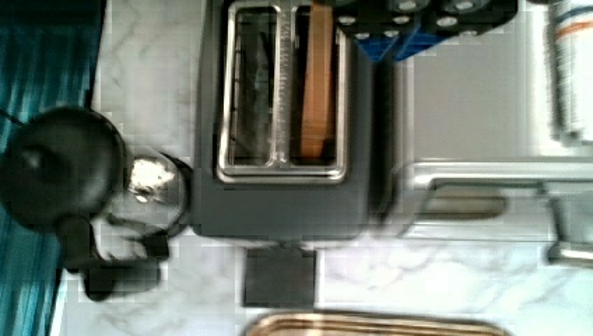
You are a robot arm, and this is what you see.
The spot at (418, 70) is 209 millimetres above the counter.
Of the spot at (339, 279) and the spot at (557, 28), the spot at (339, 279) is lower.
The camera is 496 millimetres above the counter.
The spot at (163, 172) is 77 millimetres above the counter.
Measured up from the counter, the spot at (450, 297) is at 0 millimetres.
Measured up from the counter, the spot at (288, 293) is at 145 millimetres.
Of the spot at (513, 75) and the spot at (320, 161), the spot at (320, 161) is lower.
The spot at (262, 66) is 90 millimetres above the counter.
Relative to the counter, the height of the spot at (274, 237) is 182 millimetres.
